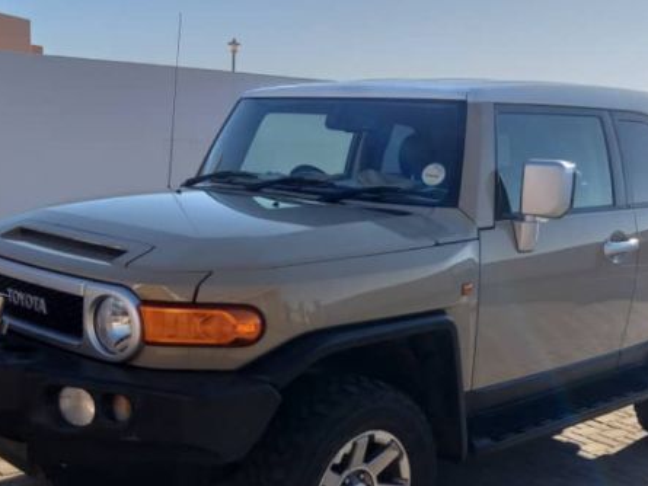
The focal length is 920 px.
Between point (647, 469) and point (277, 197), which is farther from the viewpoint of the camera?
point (647, 469)

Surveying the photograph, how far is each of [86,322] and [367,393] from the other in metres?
1.08

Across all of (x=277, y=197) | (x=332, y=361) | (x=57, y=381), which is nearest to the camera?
(x=57, y=381)

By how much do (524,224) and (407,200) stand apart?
0.55 m

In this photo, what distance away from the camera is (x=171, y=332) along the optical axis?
3.12 meters

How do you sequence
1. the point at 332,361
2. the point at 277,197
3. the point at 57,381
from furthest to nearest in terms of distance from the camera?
the point at 277,197, the point at 332,361, the point at 57,381

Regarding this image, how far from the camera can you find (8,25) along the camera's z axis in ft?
79.3

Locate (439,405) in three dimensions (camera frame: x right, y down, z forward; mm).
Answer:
(496, 700, 3899)

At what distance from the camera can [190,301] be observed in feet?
10.2

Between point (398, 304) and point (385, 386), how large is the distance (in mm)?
331

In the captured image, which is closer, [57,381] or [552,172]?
[57,381]

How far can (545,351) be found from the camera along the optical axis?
4462mm

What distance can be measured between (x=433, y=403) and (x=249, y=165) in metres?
1.72

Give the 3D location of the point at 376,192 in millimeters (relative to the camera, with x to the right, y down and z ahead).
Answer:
(238, -225, 4182)

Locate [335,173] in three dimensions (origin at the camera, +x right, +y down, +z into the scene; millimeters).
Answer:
(57, -330, 4456)

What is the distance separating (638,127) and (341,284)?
2688 millimetres

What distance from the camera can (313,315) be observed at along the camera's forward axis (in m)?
3.33

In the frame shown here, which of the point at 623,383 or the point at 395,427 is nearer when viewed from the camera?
the point at 395,427

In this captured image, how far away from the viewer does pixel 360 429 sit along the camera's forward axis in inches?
135

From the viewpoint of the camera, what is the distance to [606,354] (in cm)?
496

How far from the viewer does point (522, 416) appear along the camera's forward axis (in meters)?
4.38

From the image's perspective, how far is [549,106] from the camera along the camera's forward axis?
4.67 meters

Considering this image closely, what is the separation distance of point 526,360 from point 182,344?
1.91 metres
